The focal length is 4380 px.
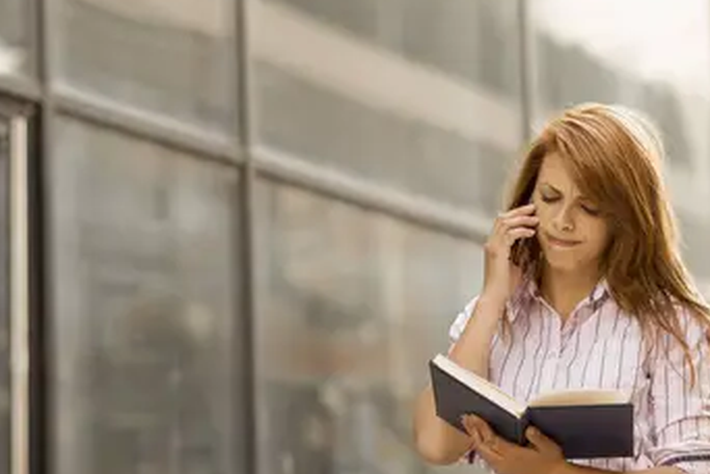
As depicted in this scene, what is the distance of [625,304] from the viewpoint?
7640mm

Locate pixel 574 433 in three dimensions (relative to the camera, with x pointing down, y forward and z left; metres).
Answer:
(0.32, 7.10, -0.36)

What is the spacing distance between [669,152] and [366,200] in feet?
22.9

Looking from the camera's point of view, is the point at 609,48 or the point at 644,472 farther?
the point at 609,48

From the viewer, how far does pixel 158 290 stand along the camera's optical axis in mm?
14827

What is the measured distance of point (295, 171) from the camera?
1684cm

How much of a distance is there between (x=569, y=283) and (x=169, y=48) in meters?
7.52

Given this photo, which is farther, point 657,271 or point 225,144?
point 225,144

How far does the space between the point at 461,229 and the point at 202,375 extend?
452 cm

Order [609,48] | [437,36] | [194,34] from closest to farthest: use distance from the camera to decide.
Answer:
[194,34] < [437,36] < [609,48]

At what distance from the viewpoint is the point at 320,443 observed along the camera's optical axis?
663 inches

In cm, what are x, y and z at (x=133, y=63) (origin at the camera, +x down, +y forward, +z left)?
(-59, 1485, 75)

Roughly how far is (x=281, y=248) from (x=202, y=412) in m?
1.43

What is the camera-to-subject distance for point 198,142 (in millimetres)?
15477

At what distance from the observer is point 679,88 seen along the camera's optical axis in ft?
82.1

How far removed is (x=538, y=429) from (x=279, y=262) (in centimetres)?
932

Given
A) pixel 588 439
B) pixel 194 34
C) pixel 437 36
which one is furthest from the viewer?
pixel 437 36

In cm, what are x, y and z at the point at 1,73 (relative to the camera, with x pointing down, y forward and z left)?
(-50, 1350, 109)

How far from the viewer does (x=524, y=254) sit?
8.07 metres

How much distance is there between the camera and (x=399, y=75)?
18551 mm

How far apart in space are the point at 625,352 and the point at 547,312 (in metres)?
0.36

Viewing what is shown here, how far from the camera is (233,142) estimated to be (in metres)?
16.0
